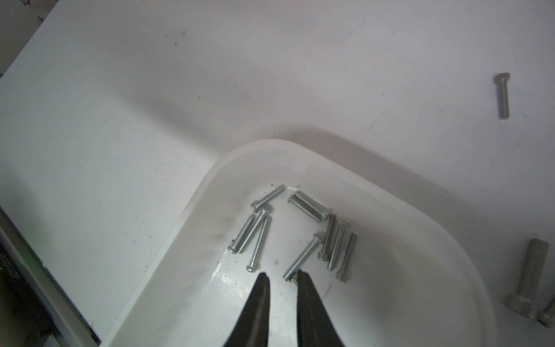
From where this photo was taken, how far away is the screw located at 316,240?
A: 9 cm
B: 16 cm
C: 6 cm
B

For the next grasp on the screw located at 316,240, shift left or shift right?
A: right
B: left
A

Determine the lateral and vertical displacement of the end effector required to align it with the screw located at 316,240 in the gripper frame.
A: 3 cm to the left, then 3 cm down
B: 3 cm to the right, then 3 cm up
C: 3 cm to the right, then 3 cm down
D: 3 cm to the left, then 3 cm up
C

